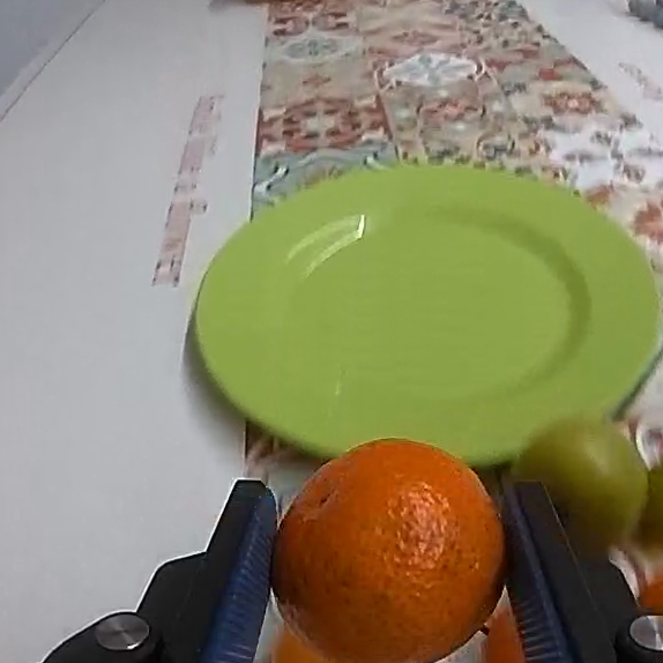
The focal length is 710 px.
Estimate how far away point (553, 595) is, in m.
0.08
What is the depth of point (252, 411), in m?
0.28
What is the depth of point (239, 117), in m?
0.54
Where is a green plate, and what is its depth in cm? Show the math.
Position in the image: (455, 308)
Endpoints: (197, 300), (660, 327)
Apparent size = √((660 − 197)² + (327 − 300)²) = 464 px
Physical size ≈ 21.4 cm
Depth = focal length × physical size ÷ apparent size = 710 × 21.4 ÷ 464 = 32.7 cm
